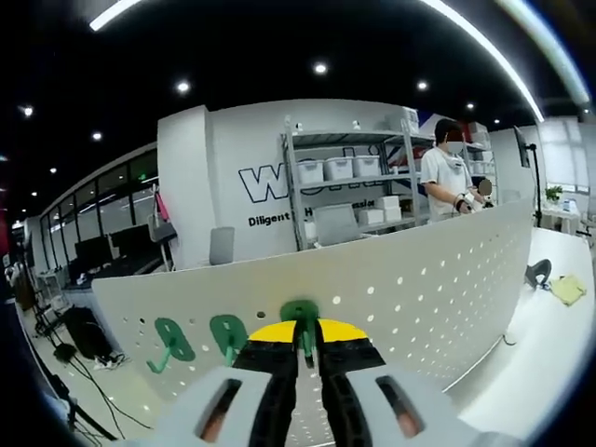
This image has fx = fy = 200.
The spot at pixel column 250, row 239 or the green hook at column 300, row 315, farther from camera?

the spot at pixel column 250, row 239

Compute the norm of the vector from the spot at pixel column 175, row 324 to the green hook at column 300, row 315. In m, please. Round it.

about 0.1 m

Measure the straight-line distance from the spot at pixel column 155, row 122 to the spot at pixel column 155, row 269. In m, please. Round it.

about 2.2 m

